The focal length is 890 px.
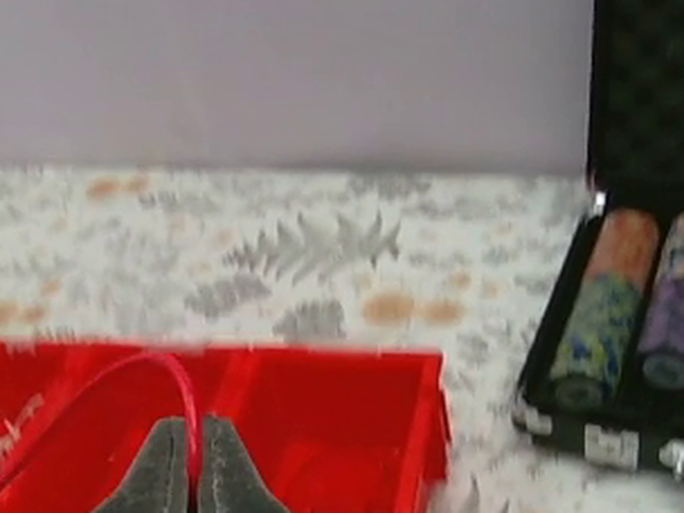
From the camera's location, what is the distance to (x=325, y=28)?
30.02 inches

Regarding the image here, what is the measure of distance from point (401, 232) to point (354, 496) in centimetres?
27.4

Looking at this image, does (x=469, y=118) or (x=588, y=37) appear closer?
(x=588, y=37)

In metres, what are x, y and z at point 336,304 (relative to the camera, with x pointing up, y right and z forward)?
(-0.038, -0.006, 0.698)

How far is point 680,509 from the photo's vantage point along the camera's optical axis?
50.7 cm

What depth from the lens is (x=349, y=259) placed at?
740mm

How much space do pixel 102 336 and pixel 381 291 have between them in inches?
9.17

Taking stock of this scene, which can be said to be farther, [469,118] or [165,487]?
[469,118]

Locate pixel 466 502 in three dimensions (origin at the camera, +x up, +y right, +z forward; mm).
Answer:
(-146, 73, 531)

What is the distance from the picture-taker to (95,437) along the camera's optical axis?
0.57 metres

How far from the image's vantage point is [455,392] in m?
0.60

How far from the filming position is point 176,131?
89.1 cm

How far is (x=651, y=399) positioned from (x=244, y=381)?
0.24 m

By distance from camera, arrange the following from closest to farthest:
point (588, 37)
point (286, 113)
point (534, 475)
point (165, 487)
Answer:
1. point (165, 487)
2. point (534, 475)
3. point (588, 37)
4. point (286, 113)

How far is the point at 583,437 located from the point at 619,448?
0.02m

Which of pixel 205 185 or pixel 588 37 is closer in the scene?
pixel 588 37

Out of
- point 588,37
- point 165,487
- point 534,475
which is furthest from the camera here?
point 588,37

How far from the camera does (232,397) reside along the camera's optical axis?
0.52 m

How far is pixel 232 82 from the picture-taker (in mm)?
828

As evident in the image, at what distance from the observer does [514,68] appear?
28.96 inches

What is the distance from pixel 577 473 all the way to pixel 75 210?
0.57m

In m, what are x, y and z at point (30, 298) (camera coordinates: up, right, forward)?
(-0.037, -0.287, 0.785)

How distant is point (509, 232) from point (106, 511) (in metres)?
0.66
